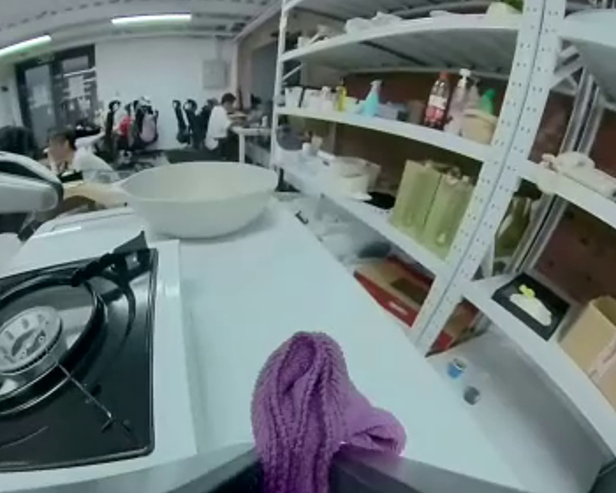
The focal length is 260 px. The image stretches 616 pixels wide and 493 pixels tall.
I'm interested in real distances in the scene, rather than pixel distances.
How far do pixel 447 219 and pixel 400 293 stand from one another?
51.5 cm

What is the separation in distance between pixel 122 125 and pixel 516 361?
211.40 inches

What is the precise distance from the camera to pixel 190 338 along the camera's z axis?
0.853 ft

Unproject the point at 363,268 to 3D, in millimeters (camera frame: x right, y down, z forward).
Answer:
(312, 118, 1497)

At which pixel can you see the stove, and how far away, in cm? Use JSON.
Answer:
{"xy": [44, 349], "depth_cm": 12.6}

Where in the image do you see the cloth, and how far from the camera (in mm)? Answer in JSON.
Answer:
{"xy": [303, 391], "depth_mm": 84}

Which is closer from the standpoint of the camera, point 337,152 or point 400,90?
point 400,90

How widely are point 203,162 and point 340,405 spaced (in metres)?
0.67

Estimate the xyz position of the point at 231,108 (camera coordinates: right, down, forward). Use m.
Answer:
(-1.050, -2.008, 3.702)

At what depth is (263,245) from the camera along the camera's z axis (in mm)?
469

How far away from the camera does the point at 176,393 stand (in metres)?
0.12

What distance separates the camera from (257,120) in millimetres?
3845

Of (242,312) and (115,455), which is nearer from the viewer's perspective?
(115,455)

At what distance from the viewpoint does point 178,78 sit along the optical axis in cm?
483.3

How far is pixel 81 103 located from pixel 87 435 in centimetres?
589.5

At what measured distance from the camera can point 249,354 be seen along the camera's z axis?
0.25m

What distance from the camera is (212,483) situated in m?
0.05

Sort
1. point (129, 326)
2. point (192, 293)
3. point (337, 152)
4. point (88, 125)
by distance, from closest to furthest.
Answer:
point (129, 326)
point (192, 293)
point (337, 152)
point (88, 125)

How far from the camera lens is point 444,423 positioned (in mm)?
204
